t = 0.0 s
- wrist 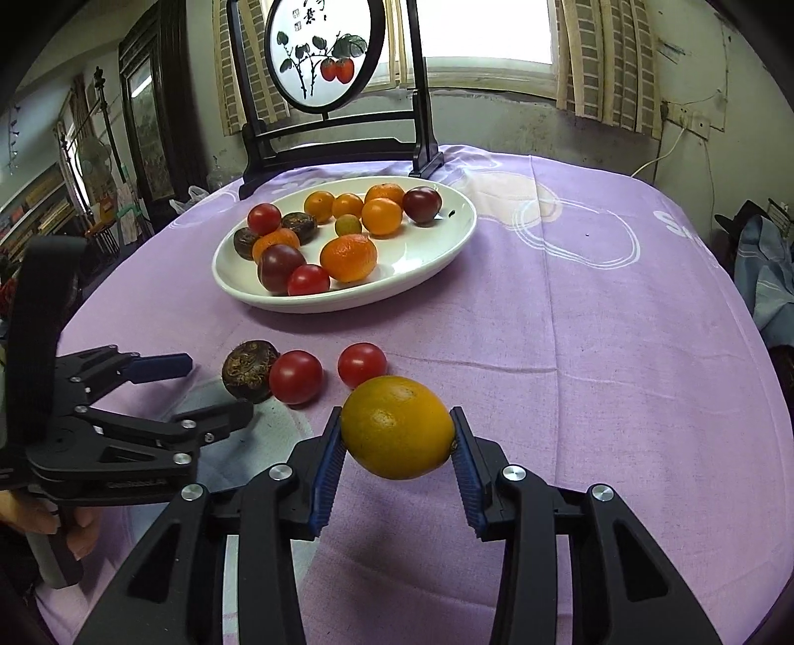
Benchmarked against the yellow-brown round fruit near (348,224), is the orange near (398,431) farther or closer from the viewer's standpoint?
Closer.
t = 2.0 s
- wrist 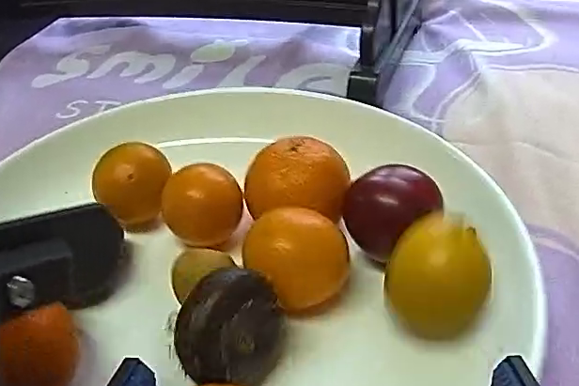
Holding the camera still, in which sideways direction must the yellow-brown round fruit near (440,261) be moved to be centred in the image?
Left.
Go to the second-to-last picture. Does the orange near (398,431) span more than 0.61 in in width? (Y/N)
Y.
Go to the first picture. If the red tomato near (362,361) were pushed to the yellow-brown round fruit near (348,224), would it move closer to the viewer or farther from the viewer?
Farther.
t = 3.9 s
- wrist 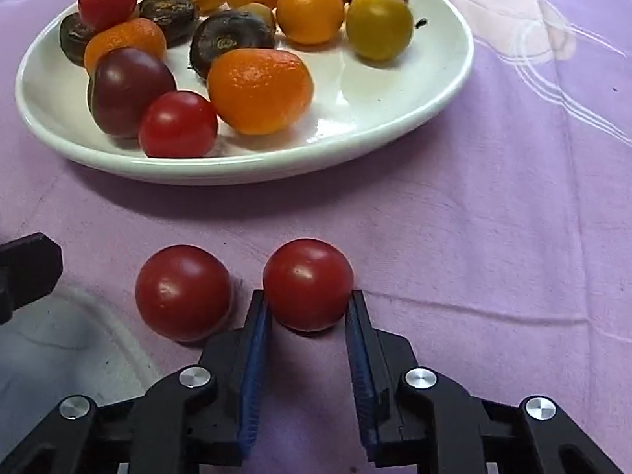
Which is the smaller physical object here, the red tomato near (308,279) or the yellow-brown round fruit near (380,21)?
The red tomato.
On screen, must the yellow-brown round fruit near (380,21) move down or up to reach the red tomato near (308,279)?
Down.
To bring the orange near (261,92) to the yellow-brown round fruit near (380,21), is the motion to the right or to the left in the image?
Right.
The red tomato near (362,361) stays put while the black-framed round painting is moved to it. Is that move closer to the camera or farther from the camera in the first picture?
Closer.
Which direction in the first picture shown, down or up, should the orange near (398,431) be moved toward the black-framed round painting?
Up.
